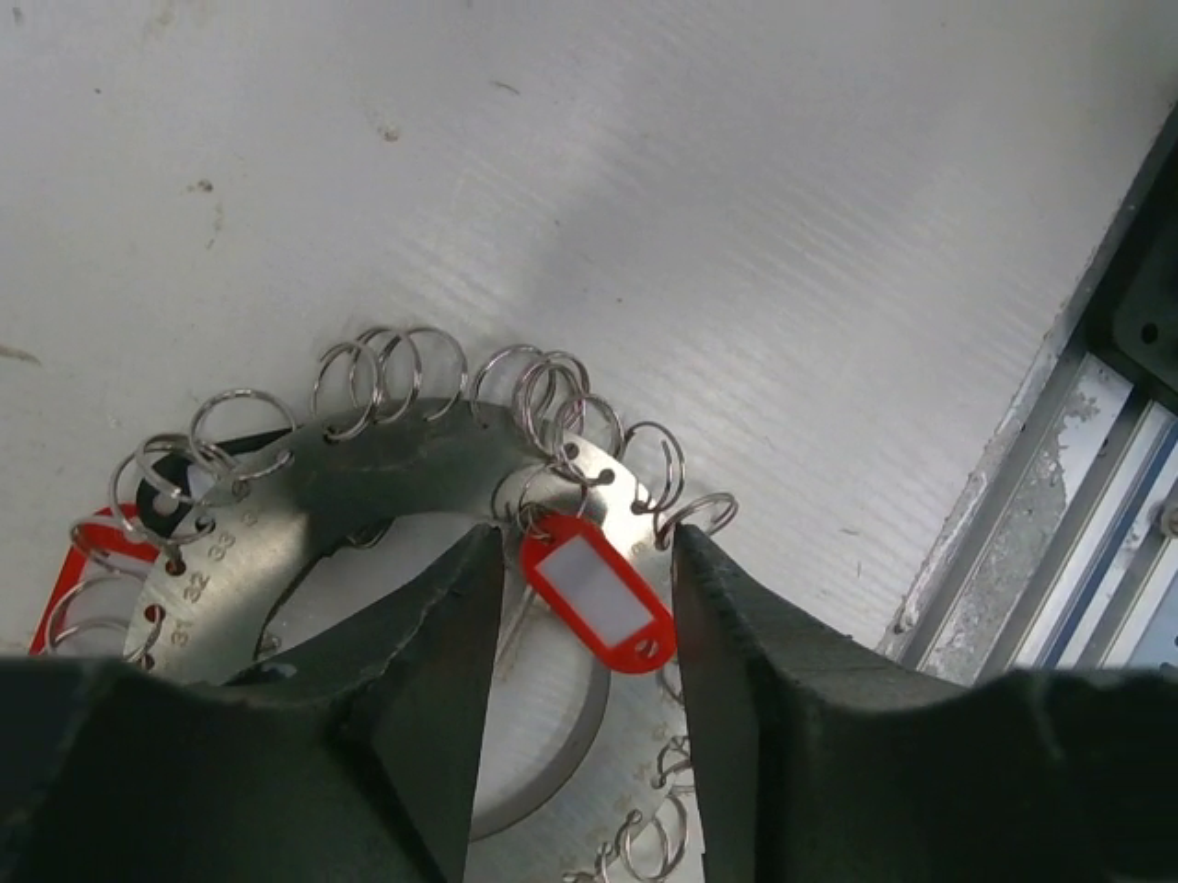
Determine the physical width of the red tag @ column 575, row 569. (Unit: cm) Just the number.
2.1

So how long's the red tag @ column 575, row 569 in cm? Just the number.
4.9

